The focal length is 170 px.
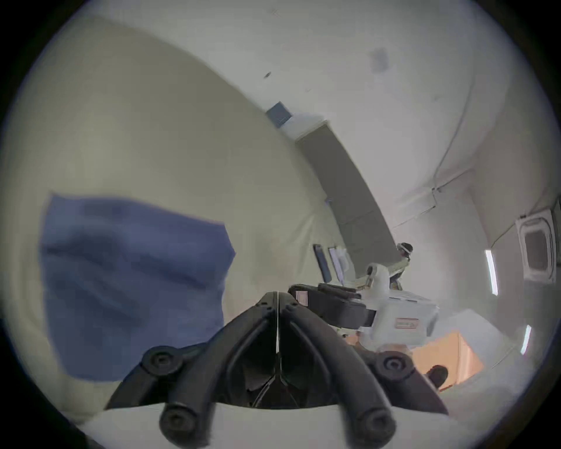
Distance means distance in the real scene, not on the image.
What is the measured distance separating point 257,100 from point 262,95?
50mm

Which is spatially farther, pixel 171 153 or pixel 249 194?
pixel 249 194

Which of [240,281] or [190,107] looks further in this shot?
[190,107]

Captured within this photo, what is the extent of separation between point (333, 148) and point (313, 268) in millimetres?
915

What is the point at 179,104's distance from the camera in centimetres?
27.6

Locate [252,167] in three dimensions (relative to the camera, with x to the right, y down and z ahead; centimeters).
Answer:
(-8.1, -16.5, 45.0)

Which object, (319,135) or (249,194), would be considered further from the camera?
(319,135)

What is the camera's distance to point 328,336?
60mm

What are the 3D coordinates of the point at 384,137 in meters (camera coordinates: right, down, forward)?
(1.199, -1.014, 1.495)

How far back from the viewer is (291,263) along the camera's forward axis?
0.41 meters

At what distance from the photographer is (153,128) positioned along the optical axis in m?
0.20

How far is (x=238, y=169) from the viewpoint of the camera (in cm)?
38.8

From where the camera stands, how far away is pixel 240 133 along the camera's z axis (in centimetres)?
48.4

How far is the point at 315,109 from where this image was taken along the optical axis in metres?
1.06

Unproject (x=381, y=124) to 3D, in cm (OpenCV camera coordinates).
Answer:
(104.2, -104.3, 130.9)

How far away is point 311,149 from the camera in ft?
3.72

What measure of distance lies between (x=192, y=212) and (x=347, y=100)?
1418mm

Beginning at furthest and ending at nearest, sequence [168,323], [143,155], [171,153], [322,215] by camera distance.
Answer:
[322,215] → [171,153] → [143,155] → [168,323]

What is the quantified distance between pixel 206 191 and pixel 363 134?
5.739 feet

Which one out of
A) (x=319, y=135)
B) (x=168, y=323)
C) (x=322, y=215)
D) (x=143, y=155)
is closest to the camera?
(x=168, y=323)

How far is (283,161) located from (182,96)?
0.50 meters

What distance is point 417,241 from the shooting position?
389.5 centimetres
